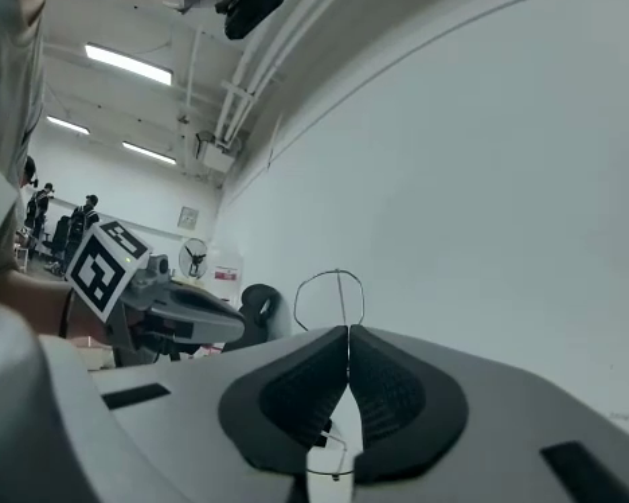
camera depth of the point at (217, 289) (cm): 158
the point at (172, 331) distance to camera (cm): 19
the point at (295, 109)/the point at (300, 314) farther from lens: point at (295, 109)
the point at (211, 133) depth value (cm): 259
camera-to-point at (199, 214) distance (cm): 466
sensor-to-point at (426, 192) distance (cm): 42
